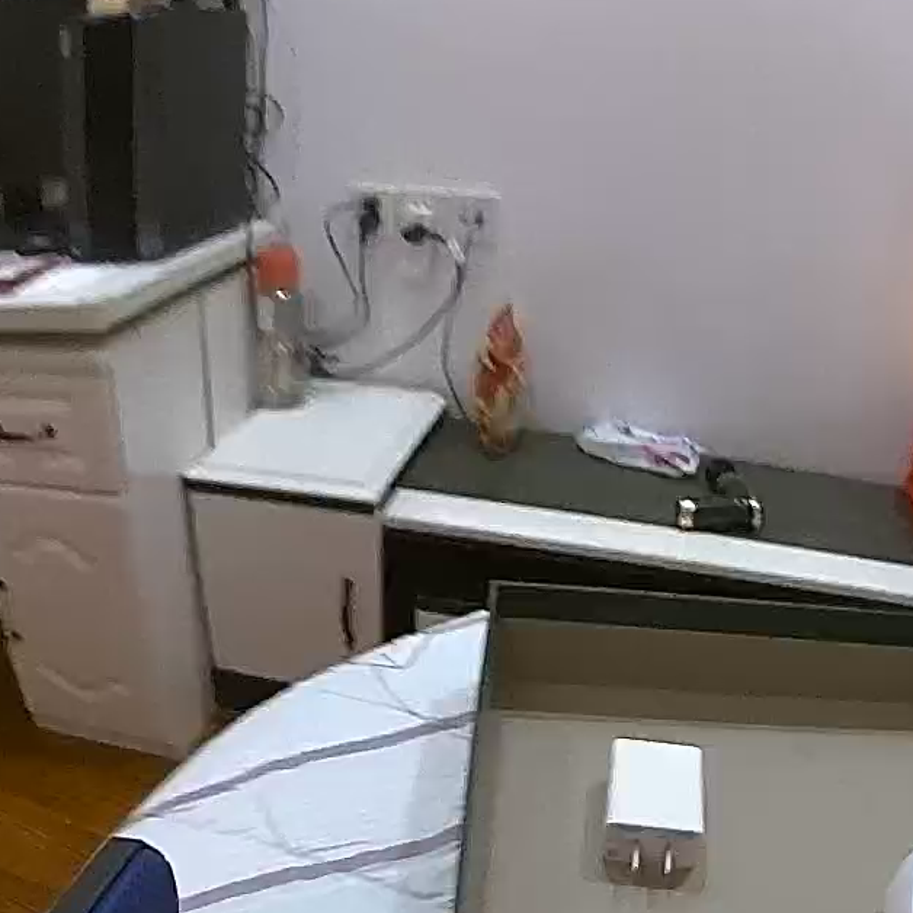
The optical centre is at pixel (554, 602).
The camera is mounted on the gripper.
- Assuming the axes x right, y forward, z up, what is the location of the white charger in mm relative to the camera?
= [44, 335, -98]
